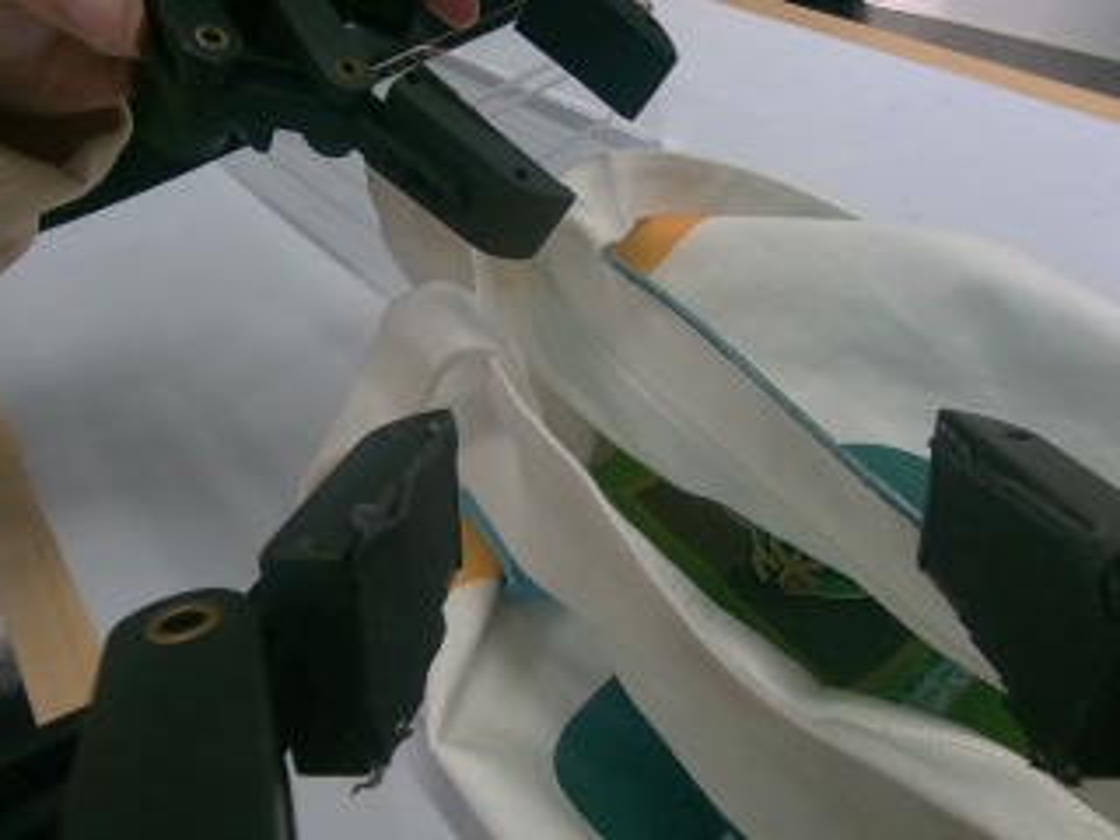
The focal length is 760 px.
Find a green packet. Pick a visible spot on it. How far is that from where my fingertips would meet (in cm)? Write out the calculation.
Where the fingertips would meet: pixel (688, 463), depth ≈ 11.2 cm
Green packet: pixel (806, 607), depth ≈ 21.9 cm
Forward = object depth - fingertip depth = 21.9 - 11.2 = 10.7 cm
Right of the fingertips ≈ 4.2 cm
Down from the fingertips ≈ 4.8 cm
Straight-line distance = √(forward² + right² + down²) = √(10.7² + 4.2² + 4.8²) = 12.5 cm
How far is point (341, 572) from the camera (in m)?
0.07
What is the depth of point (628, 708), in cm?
21.1
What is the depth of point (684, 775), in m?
0.20
